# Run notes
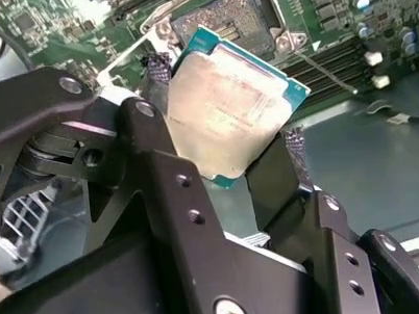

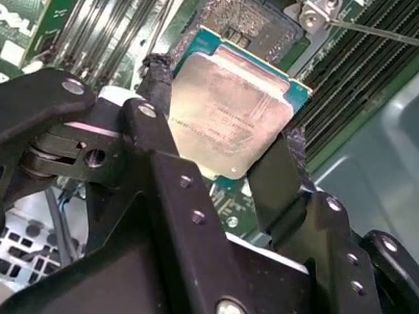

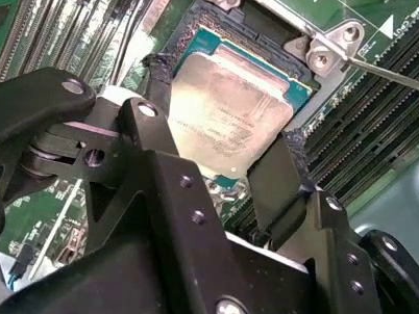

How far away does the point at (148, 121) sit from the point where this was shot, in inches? I'd say 4.1 in.
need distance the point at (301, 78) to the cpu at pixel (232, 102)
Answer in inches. Roughly 1.2 in.
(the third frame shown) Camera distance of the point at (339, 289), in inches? It's about 3.3 in away.
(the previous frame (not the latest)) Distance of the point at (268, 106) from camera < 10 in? Yep.
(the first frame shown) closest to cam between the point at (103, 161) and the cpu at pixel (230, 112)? Pretty sure it's the point at (103, 161).
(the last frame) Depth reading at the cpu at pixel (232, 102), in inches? It's about 5.6 in away.
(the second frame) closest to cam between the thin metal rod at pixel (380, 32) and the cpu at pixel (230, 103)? The cpu is closer to the camera.
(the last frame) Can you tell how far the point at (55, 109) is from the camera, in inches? 3.6 in, roughly.
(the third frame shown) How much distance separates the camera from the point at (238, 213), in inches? Maybe 7.8 in.
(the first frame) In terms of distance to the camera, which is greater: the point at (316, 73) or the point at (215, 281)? The point at (316, 73) is the more distant one.
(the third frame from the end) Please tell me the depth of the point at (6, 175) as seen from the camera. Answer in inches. The camera is 3.4 in from the point at (6, 175).
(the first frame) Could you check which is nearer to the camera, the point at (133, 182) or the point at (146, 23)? Pretty sure it's the point at (133, 182).
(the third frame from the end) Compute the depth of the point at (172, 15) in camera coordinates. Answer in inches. 11.0 in from the camera.
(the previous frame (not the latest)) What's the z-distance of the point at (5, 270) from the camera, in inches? 11.1 in.
